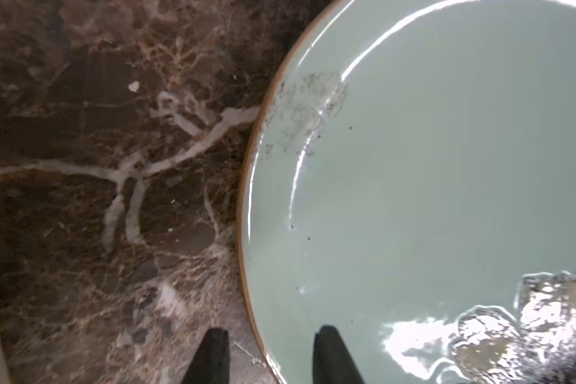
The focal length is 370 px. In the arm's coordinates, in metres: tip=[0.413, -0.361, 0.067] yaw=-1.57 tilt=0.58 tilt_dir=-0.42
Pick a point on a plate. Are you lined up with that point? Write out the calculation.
Plate: pixel (490, 163)
Going straight down, the gripper lands at: (238, 296)
Offset right in the image ≈ 0.097 m
Offset up in the image ≈ 0.044 m
Image right, in the arm's axes = (cos(yaw), sin(yaw)) = (cos(-1.57), sin(-1.57)) = (0.001, -1.000)
Image up, in the arm's axes = (-sin(yaw), cos(yaw)) = (1.000, 0.001)
Move = offset right * image right + offset up * image up = 0.097 * (0.001, -1.000) + 0.044 * (1.000, 0.001) = (0.044, -0.097) m
Target = tip + move = (0.413, -0.361) + (0.044, -0.097) = (0.457, -0.458) m
Distance to move = sqrt(0.044^2 + (-0.097)^2) = 0.107 m
Lined up (within 0.02 m)? 0.107 >= 0.02, so no
